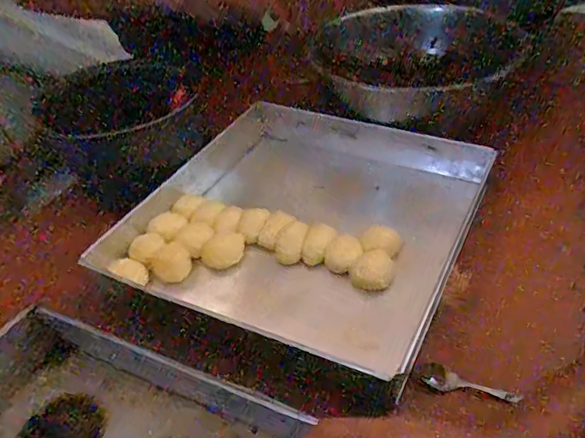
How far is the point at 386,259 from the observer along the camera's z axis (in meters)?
0.595

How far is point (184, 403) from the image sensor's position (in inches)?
17.94

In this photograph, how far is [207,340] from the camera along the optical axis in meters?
0.473

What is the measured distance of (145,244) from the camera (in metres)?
0.643

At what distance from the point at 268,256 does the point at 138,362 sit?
0.221 meters

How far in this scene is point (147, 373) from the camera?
47.0cm

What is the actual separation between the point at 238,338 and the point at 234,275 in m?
0.167

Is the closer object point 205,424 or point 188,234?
point 205,424

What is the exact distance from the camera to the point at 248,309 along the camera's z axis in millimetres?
610

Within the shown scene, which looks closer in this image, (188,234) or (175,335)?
(175,335)

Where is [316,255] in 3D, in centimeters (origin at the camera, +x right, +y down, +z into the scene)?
(3.2, 4.9, 62.0)

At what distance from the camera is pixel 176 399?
0.459 metres

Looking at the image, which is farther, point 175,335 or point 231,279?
point 231,279

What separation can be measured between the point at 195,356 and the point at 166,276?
184 millimetres

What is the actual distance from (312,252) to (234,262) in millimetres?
106

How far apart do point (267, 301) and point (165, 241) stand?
161 mm

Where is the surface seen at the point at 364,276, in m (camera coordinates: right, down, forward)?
(0.093, 0.074, 0.599)

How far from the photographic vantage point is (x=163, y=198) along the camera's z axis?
0.690 metres

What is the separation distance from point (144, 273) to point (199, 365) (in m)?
0.204

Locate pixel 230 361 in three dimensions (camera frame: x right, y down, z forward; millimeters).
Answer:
(-61, 141, 464)

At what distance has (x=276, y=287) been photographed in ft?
2.029
